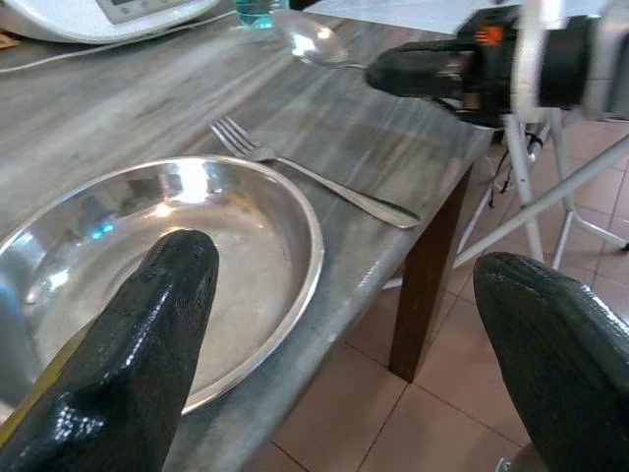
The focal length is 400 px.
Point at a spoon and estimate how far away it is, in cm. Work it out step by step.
Pixel: (311, 39)
Endpoints: (306, 62), (327, 27)
Apparent span = √((327 − 306)² + (62 − 27)²) = 41 px
True span ≈ 3.0 cm
Depth = focal length × true span / apparent span = 400 × 3.0 / 41 = 29.3 cm
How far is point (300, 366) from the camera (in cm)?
17.7
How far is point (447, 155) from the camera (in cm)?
27.8
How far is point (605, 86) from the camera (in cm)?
18.3
